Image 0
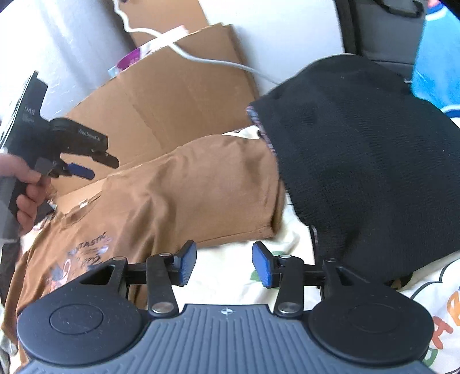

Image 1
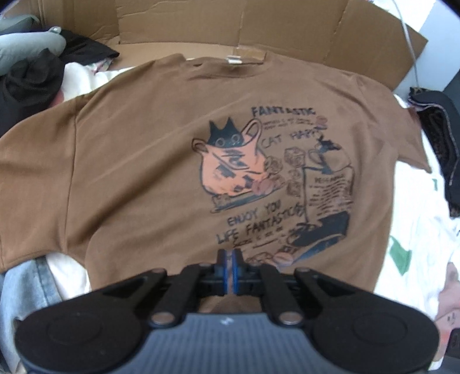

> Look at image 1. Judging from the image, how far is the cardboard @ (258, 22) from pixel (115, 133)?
369 millimetres.
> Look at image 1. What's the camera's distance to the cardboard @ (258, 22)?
362 millimetres.
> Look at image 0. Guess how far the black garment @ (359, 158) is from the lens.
146 millimetres.
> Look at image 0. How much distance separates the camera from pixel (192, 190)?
306 millimetres.
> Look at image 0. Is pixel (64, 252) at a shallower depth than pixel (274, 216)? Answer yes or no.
No.
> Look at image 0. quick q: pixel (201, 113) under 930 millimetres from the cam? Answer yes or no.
Yes.
